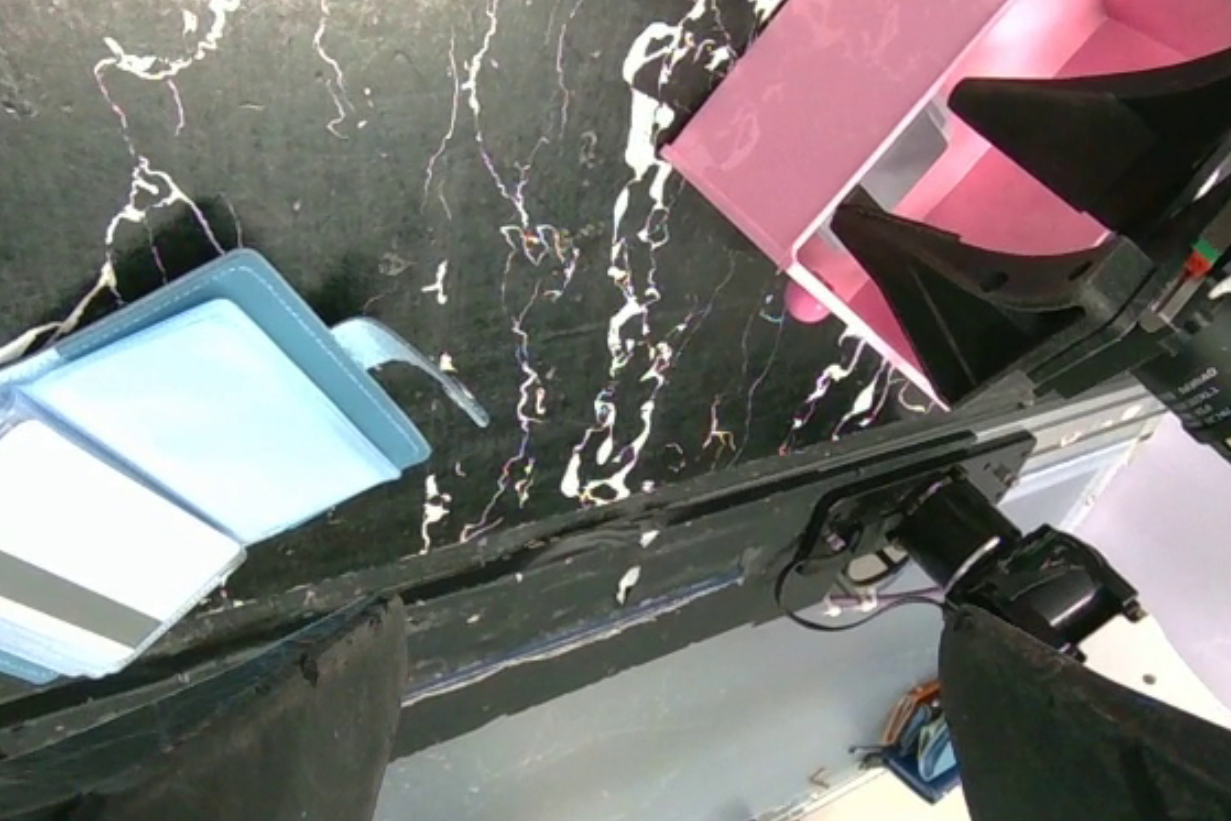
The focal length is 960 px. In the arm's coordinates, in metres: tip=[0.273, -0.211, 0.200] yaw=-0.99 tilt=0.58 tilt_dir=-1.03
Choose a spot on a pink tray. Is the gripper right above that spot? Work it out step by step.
Pink tray: at (826, 122)
Going straight down, the gripper lands at: (285, 105)
Offset right in the picture ~ 0.142 m
Offset up in the picture ~ -0.025 m
Picture right, in the arm's axes = (cos(yaw), sin(yaw)) = (cos(-0.99), sin(-0.99)) = (0.549, -0.836)
Picture up, in the arm's axes = (-sin(yaw), cos(yaw)) = (0.836, 0.549)
Move = offset right * picture right + offset up * picture up = 0.142 * (0.549, -0.836) + (-0.025) * (0.836, 0.549) = (0.057, -0.132) m
Goal = tip + move = (0.273, -0.211) + (0.057, -0.132) = (0.330, -0.343) m
Length of the move = sqrt(0.057**2 + (-0.132)**2) = 0.144 m
Lined up (within 0.02 m)? 0.144 >= 0.02, so no
